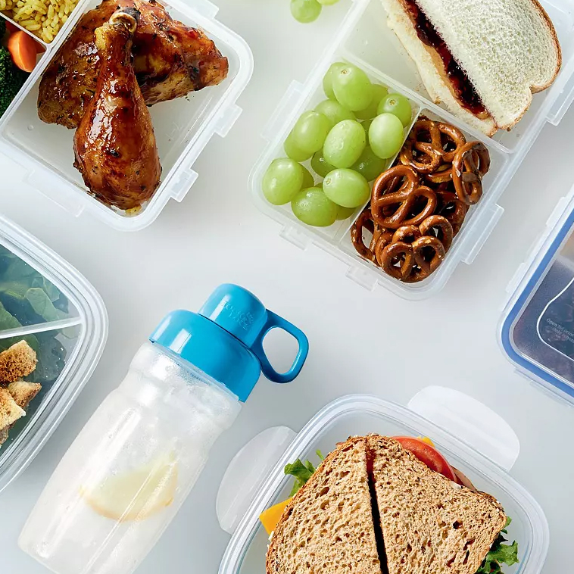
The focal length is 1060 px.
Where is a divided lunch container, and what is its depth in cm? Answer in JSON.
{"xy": [403, 79], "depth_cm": 65.0}
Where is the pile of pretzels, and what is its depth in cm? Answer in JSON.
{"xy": [422, 201], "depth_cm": 61.1}
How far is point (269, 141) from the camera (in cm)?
65.2
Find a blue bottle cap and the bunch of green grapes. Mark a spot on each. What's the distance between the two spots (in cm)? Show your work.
Blue bottle cap: pixel (229, 340), depth ~ 57.3 cm
Bunch of green grapes: pixel (338, 148), depth ~ 61.0 cm
Gap in the image plane ~ 12.5 cm
Depth gap = 61.0 - 57.3 = 3.7 cm
Total distance = sqrt(gap in the image plane**2 + depth gap**2) = sqrt(12.5**2 + 3.7**2) = 13.0 cm
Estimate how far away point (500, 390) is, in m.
0.664
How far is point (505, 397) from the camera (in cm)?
66.3
